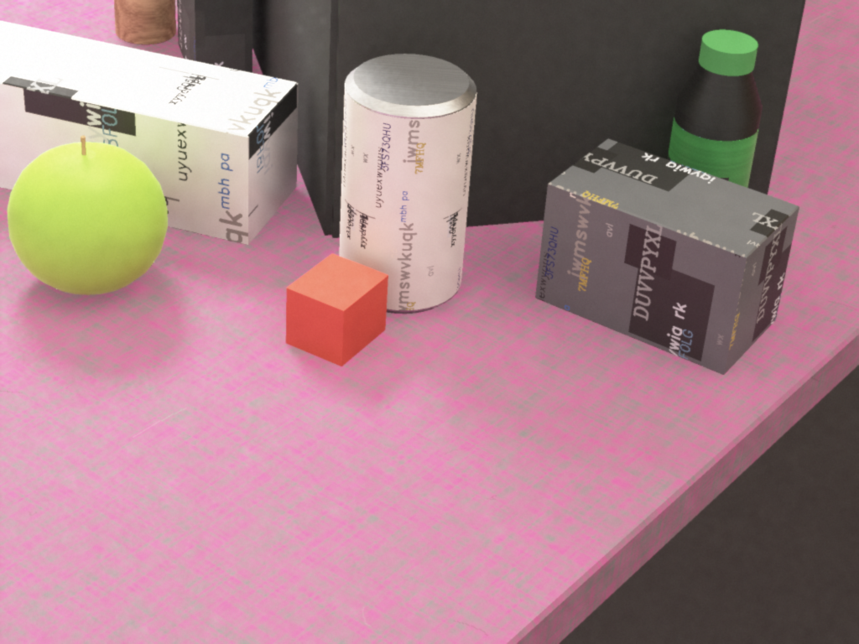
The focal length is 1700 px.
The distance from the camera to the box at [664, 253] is 33.4in.
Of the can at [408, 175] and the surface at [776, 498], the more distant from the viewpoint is the surface at [776, 498].
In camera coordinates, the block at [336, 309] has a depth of 32.8in.
